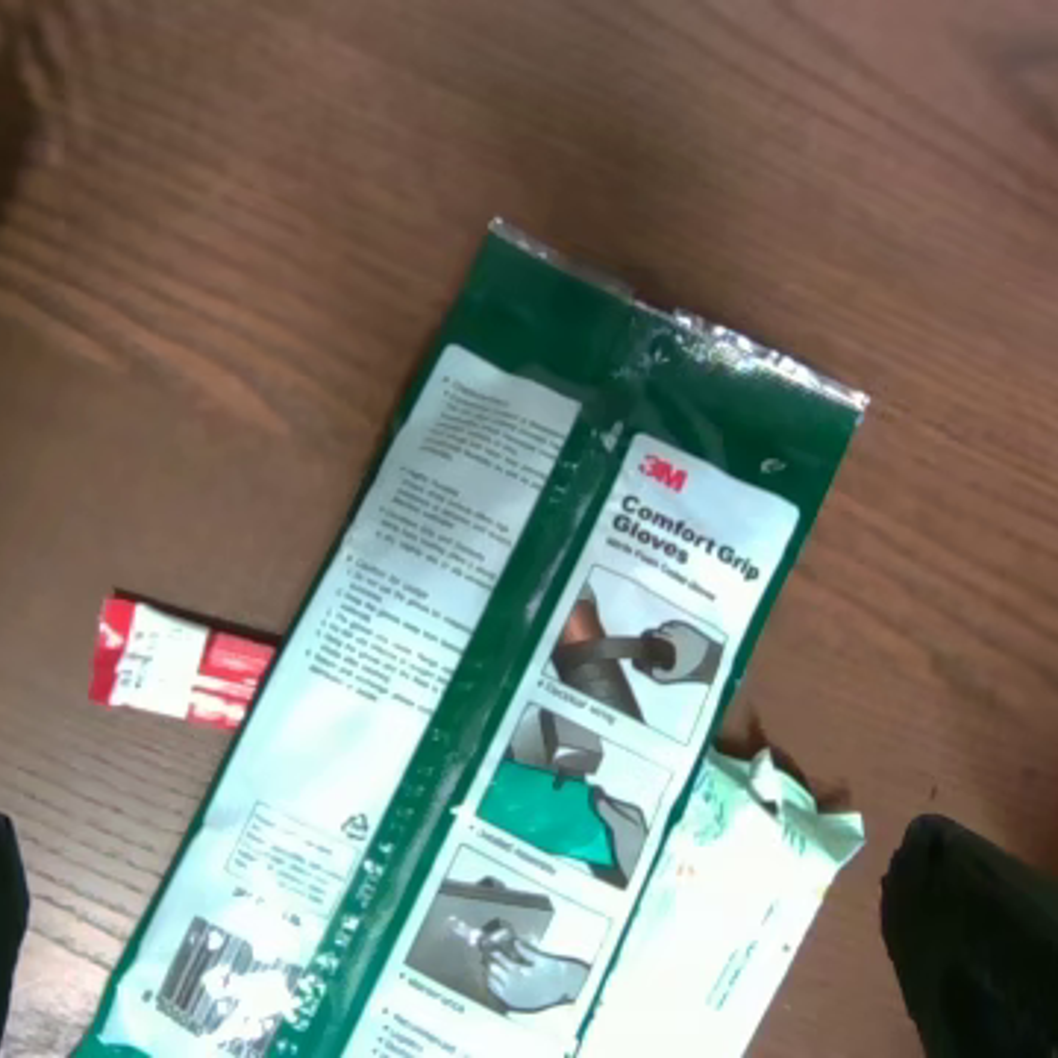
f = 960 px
Query: Horizontally in the camera view, the space between the small red packet at (x=183, y=665) and the green glove package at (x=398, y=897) lies on which side of the green glove package, right or left?
Result: left
Query: Quick one: tapping the small red packet at (x=183, y=665) to move it farther from the green glove package. right or left side, as seen in the image?
Result: right
